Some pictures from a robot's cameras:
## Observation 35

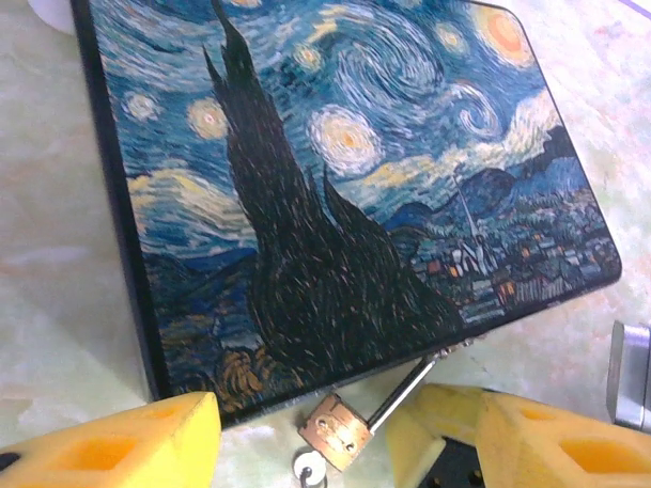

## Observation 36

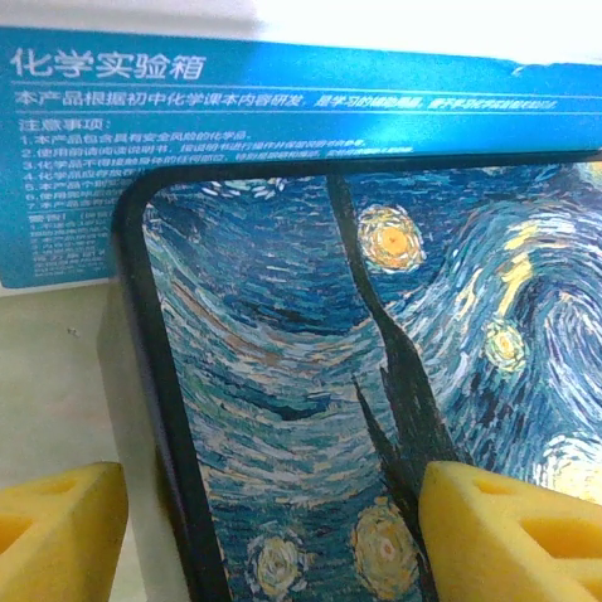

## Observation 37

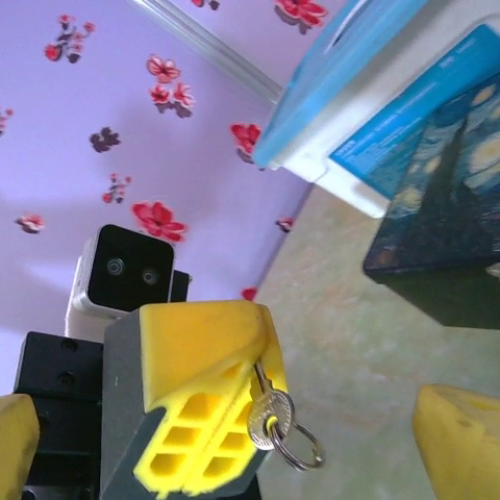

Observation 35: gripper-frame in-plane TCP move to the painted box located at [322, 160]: Left: 1.1cm; up: 2.5cm.
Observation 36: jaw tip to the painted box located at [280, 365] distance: 1.8cm.
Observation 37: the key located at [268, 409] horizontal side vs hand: Right.
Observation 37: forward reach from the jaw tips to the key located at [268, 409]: 0.9cm.
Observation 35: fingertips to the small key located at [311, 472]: 14.1cm.
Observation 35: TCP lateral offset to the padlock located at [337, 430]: Left: 0.5cm.
